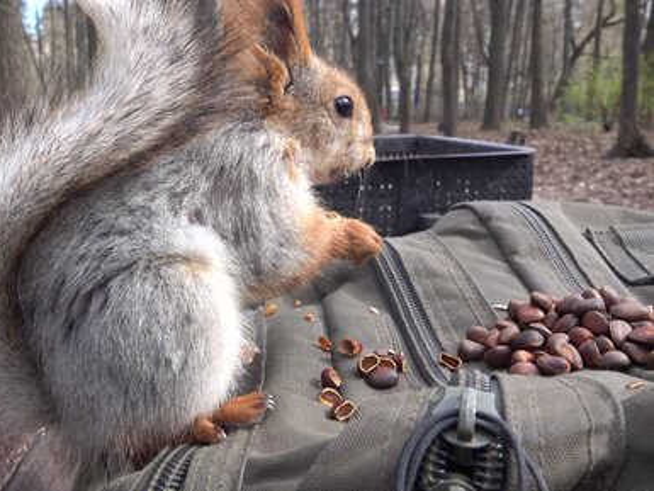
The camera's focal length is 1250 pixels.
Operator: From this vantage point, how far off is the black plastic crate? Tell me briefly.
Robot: Approximately 1.046 m.
